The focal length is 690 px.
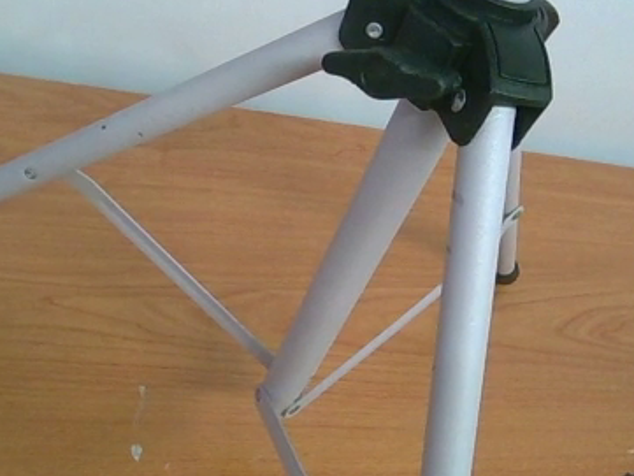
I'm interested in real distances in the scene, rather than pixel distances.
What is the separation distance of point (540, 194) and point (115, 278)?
36.3 cm

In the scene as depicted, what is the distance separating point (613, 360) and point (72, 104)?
41.5 cm

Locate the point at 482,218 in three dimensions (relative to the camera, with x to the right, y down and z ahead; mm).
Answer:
(41, -5, 174)

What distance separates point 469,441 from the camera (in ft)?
0.588

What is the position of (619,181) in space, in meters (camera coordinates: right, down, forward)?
(0.272, -0.050, 0.639)

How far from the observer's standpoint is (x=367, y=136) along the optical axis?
22.15 inches

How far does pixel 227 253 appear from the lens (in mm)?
431

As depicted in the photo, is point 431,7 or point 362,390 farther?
point 362,390

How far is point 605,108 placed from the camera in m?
0.609

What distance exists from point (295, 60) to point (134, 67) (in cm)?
34.3

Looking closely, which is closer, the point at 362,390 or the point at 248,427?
the point at 248,427

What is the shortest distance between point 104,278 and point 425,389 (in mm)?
199

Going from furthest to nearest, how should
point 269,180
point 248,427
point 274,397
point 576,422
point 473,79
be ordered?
point 269,180 > point 576,422 > point 248,427 > point 274,397 > point 473,79

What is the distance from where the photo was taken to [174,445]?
1.097 feet

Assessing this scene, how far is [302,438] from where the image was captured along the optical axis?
360 millimetres

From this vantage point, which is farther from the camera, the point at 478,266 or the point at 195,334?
the point at 195,334

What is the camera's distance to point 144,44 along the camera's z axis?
49.5 cm

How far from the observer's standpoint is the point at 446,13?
170 mm

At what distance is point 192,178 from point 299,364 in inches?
8.53

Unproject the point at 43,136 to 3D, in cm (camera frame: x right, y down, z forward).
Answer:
(-18.3, -6.8, 45.0)

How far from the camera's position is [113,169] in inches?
17.65

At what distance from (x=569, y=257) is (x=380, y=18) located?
406 mm

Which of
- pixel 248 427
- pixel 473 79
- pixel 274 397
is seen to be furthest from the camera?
pixel 248 427
